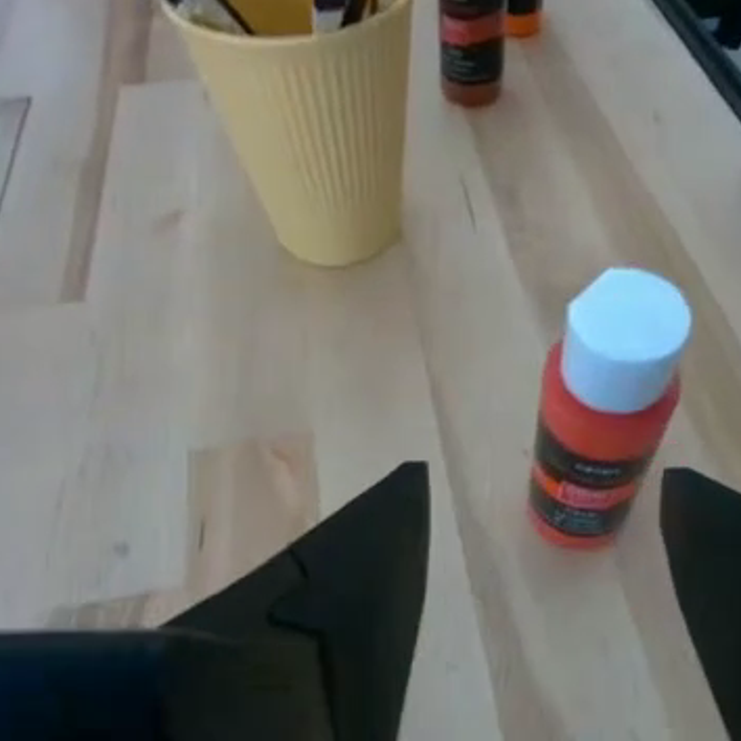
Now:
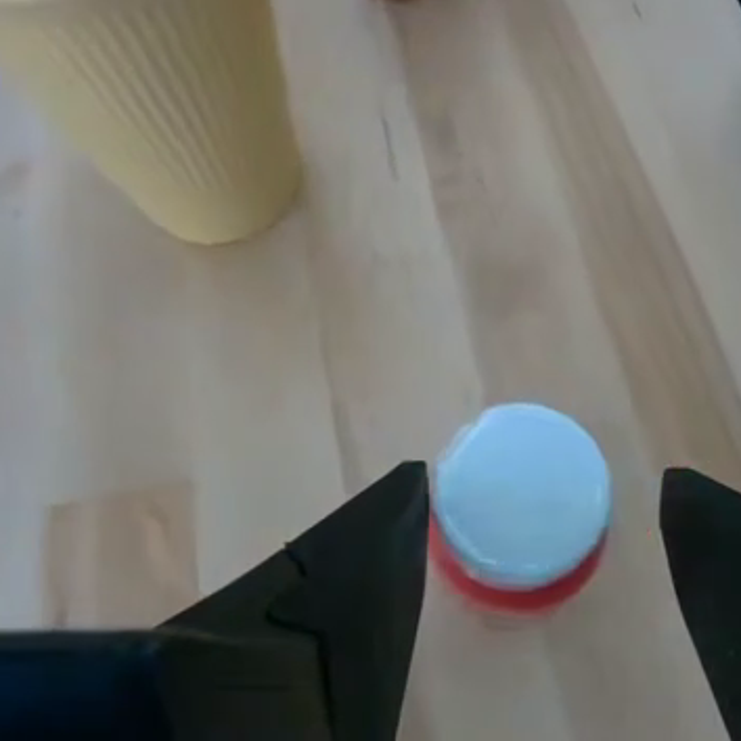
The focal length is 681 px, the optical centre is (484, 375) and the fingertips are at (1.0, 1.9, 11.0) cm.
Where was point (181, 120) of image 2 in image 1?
[339, 151]
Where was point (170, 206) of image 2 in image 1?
[302, 233]
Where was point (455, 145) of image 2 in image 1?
[520, 205]
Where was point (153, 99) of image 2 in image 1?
[327, 131]
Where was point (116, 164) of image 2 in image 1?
[279, 188]
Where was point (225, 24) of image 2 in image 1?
[385, 82]
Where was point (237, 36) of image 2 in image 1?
[389, 94]
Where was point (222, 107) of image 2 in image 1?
[368, 146]
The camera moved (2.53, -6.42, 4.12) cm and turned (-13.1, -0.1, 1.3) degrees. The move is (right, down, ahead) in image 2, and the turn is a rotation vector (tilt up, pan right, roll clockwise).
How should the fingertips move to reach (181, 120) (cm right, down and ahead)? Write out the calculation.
Match in image 1: (339, 151)
Lens distortion: small
With the camera's turn undone = (339, 151) rotated by (13.1, 0.1, -1.3) degrees = (317, -35)
Disparity in y = -35 − 120 = -155 px
Pixels from centre = -35 − 375 = -410 px
Depth = (focal length × move down − pixels from centre × move ahead) / disparity = (681 × (-6.42) − (-410) × 4.12) / (-155) = (-4372.02 − (-1689.2)) / (-155) = -2682.82 / (-155) = 17.3 cm
Right of the camera = (x − centre x) × depth / focal length = (181 − 484) × 17.3 / 681 = -7.7 cm
Down from the camera = (y − centre y) × depth / focal length = (120 − 375) × 17.3 / 681 = -6.5 cm
From the fingertips = (right, down, depth) − fingertips = (-7.7, -6.5, 17.3) − (1.0, 1.9, 11.0) = (-8.7, -8.4, 6.3) cm
Between the fingers? no
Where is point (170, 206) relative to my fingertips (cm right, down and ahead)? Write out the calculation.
Match in image 1: (302, 233)
Lens distortion: small
With the camera's turn undone = (302, 233) rotated by (13.1, 0.1, -1.3) degrees = (284, 64)
Disparity in y = 64 − 206 = -142 px
Pixels from centre = 64 − 375 = -311 px
Depth = (focal length × move down − pixels from centre × move ahead) / disparity = (681 × (-6.42) − (-311) × 4.12) / (-142) = (-4372.02 − (-1281.32)) / (-142) = -3090.7 / (-142) = 21.8 cm
Right of the camera ≈ -10.2 cm
Down from the camera ≈ -5.5 cm
From the fingertips = (right, down, depth) − fingertips = (-10.2, -5.5, 21.8) − (1.0, 1.9, 11.0) = (-11.2, -7.4, 10.8) cm
Between the fingers? no
